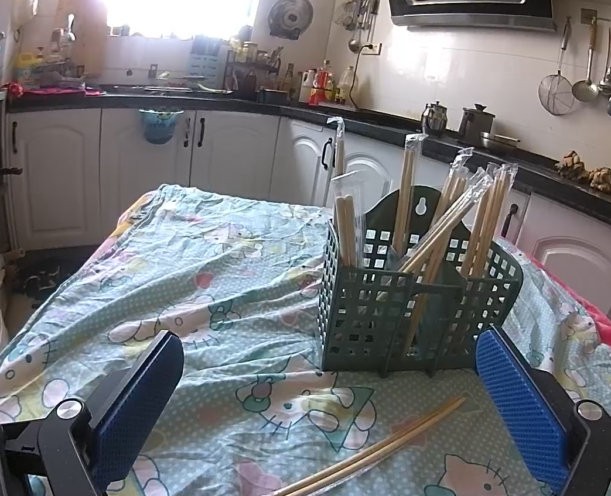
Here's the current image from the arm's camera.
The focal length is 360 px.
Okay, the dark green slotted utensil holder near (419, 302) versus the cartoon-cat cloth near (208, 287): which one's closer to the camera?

the dark green slotted utensil holder

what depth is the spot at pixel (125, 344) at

about 29.3 centimetres

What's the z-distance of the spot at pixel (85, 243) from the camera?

about 136.3 centimetres

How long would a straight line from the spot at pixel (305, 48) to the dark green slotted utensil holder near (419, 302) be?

about 217.8 centimetres

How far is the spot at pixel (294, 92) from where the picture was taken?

about 203.4 centimetres

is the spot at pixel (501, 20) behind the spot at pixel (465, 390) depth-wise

yes

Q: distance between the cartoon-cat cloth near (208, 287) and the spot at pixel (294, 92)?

about 189.7 centimetres

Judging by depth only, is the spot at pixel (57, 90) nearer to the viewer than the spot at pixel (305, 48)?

yes

